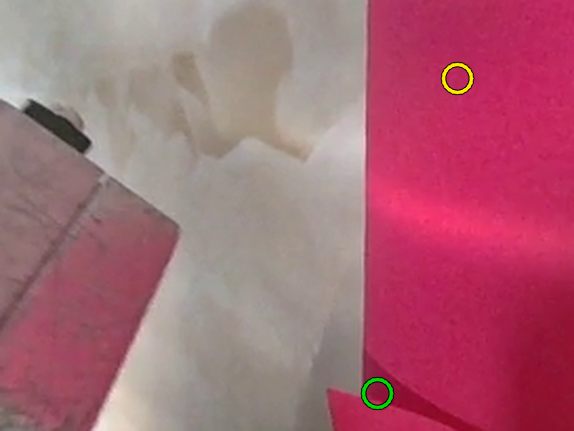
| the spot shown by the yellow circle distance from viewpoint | 11.1 centimeters |
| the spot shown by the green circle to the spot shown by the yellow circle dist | 5.1 centimeters |
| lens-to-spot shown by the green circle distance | 13.0 centimeters |
